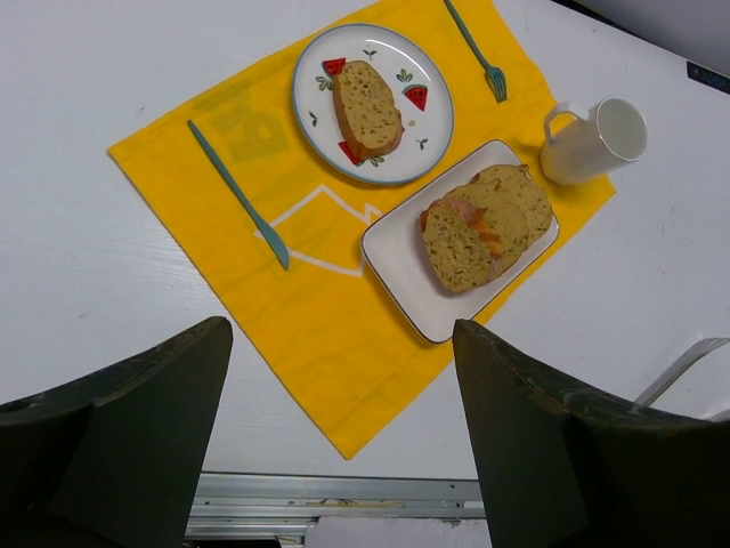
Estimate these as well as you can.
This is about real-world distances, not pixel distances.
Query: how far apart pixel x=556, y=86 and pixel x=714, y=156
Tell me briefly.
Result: Estimated: 33.6 centimeters.
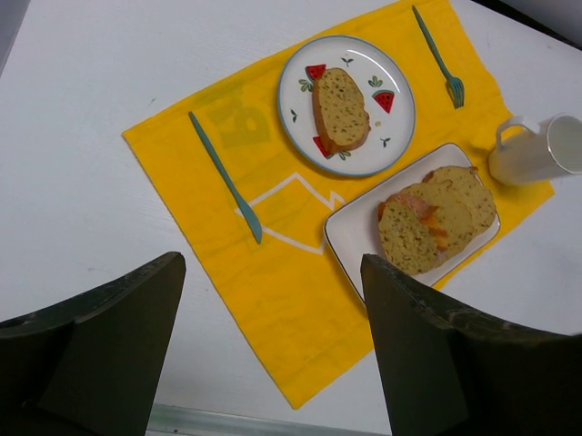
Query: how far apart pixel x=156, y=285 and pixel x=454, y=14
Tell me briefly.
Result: Estimated: 67.5 centimeters.
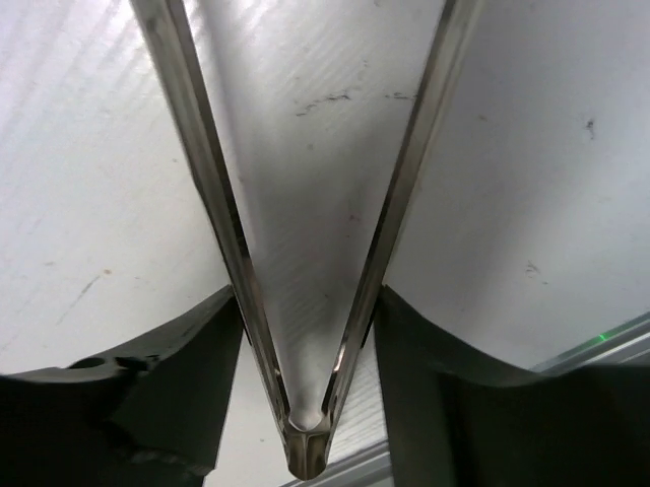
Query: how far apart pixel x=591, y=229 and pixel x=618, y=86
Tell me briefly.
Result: Estimated: 4.6 centimeters.
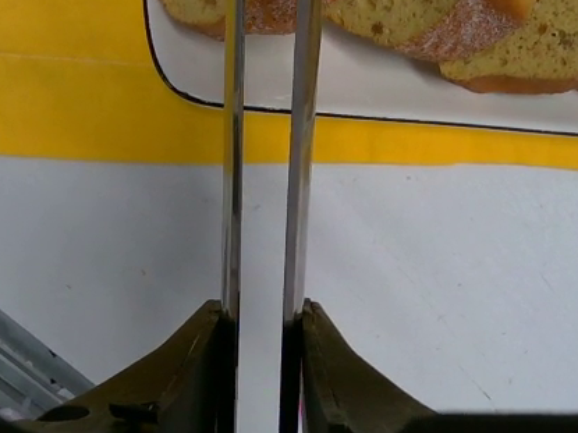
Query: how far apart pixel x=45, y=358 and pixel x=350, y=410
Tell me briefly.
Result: Estimated: 25.8 centimeters.
